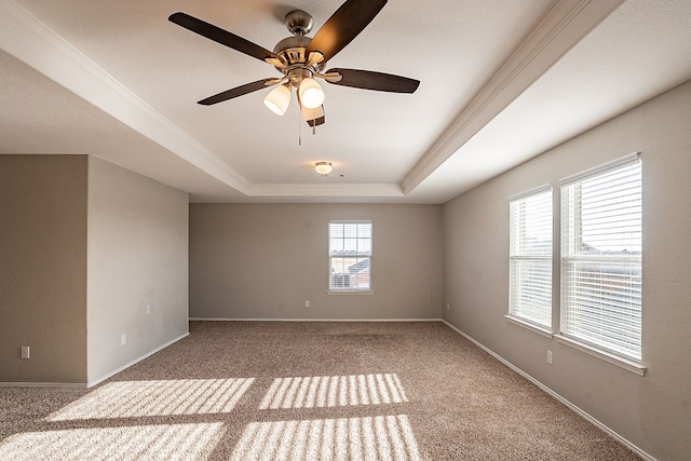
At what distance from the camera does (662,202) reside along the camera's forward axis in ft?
7.95

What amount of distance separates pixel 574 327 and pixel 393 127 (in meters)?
2.30

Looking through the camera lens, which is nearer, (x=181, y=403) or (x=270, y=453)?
(x=270, y=453)

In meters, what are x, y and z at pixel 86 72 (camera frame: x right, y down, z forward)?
(-1.56, -0.95, 2.44)

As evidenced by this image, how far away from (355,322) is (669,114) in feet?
19.1

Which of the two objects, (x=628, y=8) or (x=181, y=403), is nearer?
(x=628, y=8)

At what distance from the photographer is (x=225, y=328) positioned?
6730mm

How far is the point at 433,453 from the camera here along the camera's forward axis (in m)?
2.57

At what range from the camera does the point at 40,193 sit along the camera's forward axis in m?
3.88

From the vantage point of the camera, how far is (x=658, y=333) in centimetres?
244

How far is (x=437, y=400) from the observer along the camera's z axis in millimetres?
3482

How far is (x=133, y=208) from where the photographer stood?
15.5ft

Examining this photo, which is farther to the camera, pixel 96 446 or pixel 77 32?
pixel 96 446

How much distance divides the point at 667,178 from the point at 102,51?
11.0ft

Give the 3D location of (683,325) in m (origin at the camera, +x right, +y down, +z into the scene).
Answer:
(1.89, 0.53, 2.26)

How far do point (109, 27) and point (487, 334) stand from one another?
16.4ft

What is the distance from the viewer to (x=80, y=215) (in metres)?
3.88

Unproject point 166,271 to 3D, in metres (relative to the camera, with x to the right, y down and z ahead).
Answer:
(-2.51, 0.58, 5.68)

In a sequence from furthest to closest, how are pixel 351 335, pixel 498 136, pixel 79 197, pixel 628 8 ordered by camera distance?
pixel 351 335
pixel 79 197
pixel 498 136
pixel 628 8

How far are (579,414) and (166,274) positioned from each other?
5.08m

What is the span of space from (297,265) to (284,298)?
0.67 meters

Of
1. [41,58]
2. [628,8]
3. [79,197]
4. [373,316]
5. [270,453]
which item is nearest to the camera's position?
[628,8]

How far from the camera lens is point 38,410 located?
3.24m
